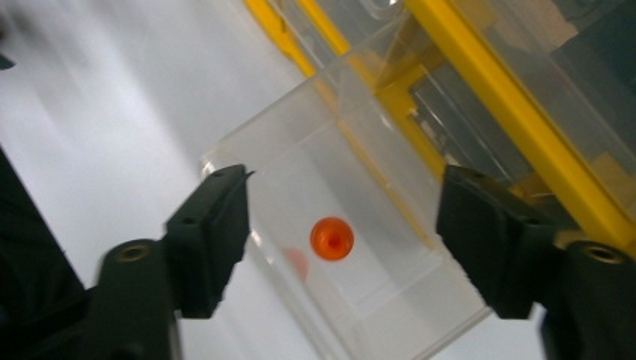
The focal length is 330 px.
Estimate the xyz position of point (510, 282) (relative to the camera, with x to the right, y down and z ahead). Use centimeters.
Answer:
(4.4, 2.3, 7.3)

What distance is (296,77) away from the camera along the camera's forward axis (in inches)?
13.59

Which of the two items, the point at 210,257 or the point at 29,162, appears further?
the point at 29,162

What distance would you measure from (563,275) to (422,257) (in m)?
0.269

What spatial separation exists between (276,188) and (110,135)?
0.590 ft

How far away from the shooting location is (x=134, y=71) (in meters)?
0.341

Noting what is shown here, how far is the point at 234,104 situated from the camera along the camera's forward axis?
33.9 cm

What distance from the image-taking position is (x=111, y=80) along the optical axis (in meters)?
0.340

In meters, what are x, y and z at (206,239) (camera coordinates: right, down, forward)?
(-0.024, 0.013, 0.071)

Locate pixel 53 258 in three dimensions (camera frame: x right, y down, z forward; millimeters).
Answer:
(-313, 94, 383)

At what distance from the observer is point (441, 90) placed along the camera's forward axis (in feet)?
0.702

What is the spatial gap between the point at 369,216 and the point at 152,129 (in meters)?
0.239

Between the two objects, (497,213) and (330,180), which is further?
(330,180)

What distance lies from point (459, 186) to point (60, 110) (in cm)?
39.7

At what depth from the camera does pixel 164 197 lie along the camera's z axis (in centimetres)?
32.5

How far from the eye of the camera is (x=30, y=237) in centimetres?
38.4

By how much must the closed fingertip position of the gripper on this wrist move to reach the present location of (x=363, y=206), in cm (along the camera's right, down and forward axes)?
(3.8, 2.0, 21.6)

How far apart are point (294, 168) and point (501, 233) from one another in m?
0.267

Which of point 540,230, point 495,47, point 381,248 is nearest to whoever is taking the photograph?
point 540,230

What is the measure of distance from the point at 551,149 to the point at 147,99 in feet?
1.147

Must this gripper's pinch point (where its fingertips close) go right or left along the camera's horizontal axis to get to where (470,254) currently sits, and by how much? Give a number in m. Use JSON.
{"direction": "right", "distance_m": 0.032}

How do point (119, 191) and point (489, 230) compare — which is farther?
point (119, 191)

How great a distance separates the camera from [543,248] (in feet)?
0.228

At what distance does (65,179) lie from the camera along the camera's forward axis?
32.5 cm

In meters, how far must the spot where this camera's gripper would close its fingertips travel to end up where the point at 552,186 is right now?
0.081

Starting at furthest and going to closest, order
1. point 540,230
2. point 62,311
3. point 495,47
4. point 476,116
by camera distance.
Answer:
point 62,311
point 476,116
point 495,47
point 540,230

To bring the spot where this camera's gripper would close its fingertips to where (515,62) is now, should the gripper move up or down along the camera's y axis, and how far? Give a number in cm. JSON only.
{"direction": "up", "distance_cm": 5.0}
